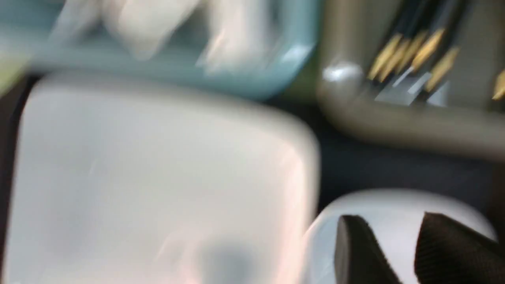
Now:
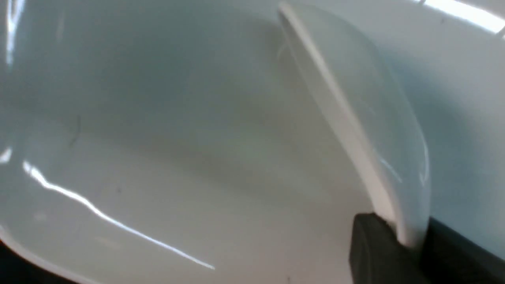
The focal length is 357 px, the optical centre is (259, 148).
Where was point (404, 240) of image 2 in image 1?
on the gripper
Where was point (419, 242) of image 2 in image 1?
on the gripper
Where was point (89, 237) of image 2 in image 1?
out of view
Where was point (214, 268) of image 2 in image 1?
out of view
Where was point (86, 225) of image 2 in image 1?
out of view
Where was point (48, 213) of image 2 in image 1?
out of view
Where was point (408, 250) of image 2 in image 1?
on the gripper
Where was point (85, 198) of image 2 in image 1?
out of view
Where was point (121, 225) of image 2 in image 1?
out of view
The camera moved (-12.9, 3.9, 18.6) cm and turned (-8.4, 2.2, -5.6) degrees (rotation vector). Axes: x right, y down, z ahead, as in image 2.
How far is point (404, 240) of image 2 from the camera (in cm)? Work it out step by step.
Match in image 1: it moves with the camera, so can't triangulate
Estimated depth ≈ 10.3 cm
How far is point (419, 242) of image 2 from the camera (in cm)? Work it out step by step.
Match in image 1: it moves with the camera, so can't triangulate
Estimated depth ≈ 9.5 cm
